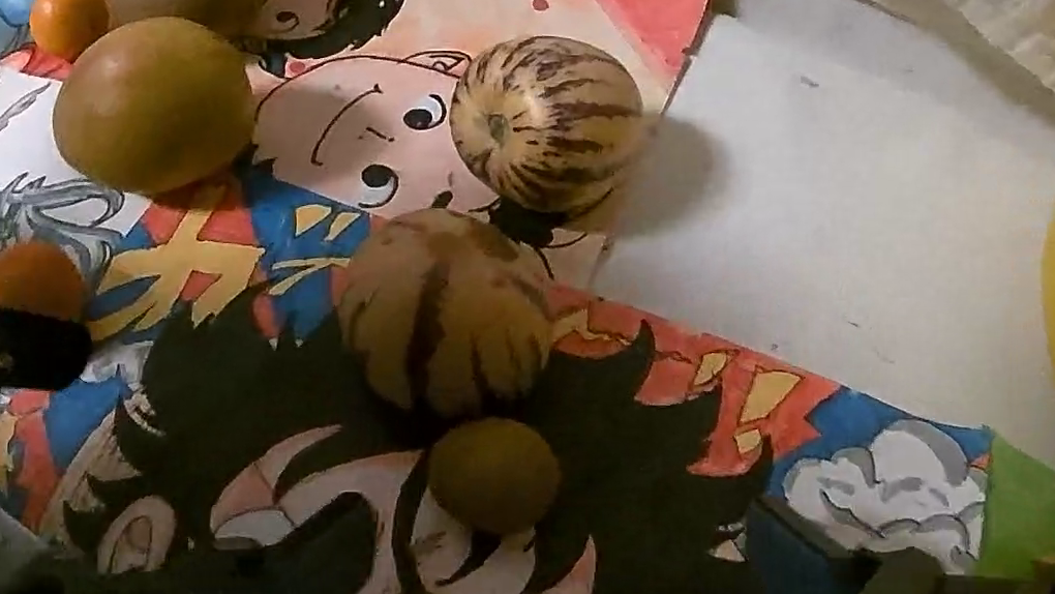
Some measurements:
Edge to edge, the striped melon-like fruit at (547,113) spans 51 millimeters.
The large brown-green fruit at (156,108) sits 189 millimeters from the camera.
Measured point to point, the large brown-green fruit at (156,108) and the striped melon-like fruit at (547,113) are 110 millimeters apart.
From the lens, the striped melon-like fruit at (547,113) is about 193 millimeters away.
